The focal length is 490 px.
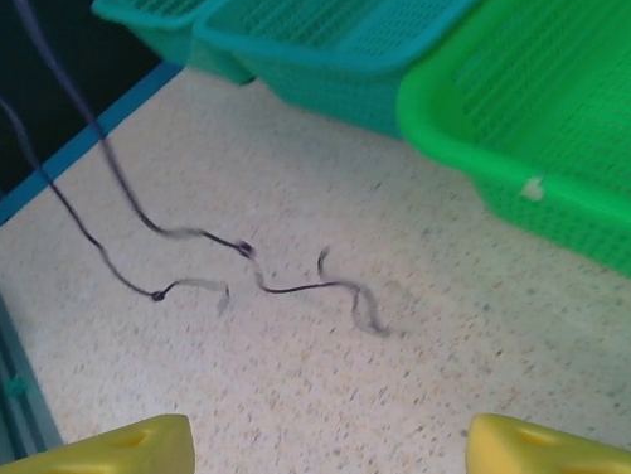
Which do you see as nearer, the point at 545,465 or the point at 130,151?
the point at 545,465

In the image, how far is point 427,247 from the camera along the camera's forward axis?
0.328 meters

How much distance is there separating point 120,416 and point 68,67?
1.650 feet

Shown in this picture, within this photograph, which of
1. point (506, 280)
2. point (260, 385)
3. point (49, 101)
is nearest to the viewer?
point (506, 280)

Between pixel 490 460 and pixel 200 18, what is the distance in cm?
45.4

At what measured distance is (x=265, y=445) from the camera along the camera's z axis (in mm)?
286

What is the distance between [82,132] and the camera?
677 mm

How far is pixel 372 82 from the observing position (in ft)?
1.036

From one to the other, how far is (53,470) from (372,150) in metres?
0.363

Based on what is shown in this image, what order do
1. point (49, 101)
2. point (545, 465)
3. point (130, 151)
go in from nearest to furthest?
1. point (545, 465)
2. point (130, 151)
3. point (49, 101)

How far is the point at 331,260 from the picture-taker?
0.354 metres

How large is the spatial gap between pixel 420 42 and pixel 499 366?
18.4 centimetres

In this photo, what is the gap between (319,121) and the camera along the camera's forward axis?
0.461 meters

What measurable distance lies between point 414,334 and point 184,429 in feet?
0.728

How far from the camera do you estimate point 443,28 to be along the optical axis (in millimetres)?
280

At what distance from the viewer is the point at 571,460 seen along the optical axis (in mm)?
69

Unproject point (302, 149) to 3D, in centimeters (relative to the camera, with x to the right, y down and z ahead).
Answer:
(-1.1, -7.8, 44.5)

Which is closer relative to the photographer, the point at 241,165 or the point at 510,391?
the point at 510,391

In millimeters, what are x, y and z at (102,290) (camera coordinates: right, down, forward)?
(-189, 48, 437)

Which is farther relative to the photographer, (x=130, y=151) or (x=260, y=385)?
(x=130, y=151)

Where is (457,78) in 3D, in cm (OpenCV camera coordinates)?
(8.5, -9.4, 29.5)

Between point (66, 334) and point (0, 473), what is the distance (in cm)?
39.2

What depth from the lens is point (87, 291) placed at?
44.4 centimetres
